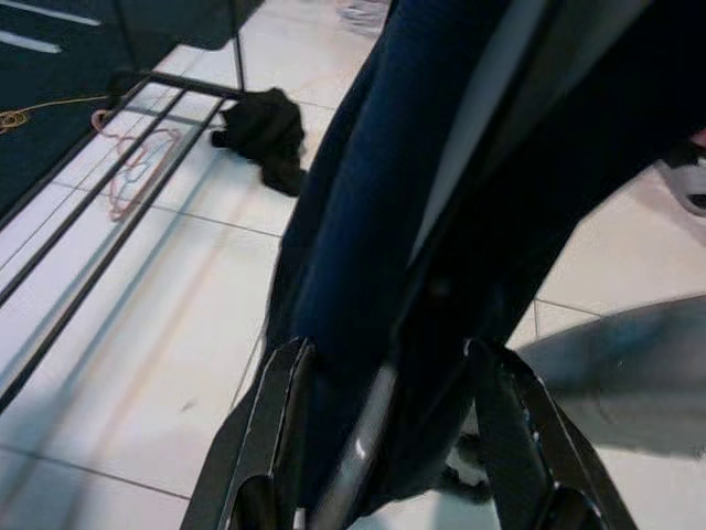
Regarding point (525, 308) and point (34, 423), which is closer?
point (525, 308)

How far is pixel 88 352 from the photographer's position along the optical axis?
798 millimetres

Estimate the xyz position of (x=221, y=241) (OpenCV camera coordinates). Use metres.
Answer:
(-0.309, -0.056, 0.994)

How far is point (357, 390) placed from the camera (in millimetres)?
110

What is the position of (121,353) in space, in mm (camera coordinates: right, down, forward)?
(-433, 158, 806)

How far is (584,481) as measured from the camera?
0.067 metres

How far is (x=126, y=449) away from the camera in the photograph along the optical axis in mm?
715

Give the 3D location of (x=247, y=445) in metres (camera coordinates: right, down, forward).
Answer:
(-0.018, 0.029, 0.071)

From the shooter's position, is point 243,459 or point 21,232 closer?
point 243,459

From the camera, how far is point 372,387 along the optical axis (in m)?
0.110

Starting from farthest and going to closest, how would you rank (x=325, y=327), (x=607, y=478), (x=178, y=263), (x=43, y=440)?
1. (x=178, y=263)
2. (x=43, y=440)
3. (x=325, y=327)
4. (x=607, y=478)

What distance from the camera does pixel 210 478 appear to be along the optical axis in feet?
0.224

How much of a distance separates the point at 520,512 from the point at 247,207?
1.057 m

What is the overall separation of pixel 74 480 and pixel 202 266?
434 millimetres

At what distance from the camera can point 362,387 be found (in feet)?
0.361

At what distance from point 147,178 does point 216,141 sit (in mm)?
196

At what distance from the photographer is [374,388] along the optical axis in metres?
0.110

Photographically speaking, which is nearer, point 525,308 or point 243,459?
point 243,459

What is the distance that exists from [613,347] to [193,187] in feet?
3.244

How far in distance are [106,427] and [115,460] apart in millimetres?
58

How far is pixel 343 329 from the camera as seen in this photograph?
0.107 meters

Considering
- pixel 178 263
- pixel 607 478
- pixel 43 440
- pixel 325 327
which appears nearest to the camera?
pixel 607 478

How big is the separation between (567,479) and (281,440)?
4.5cm
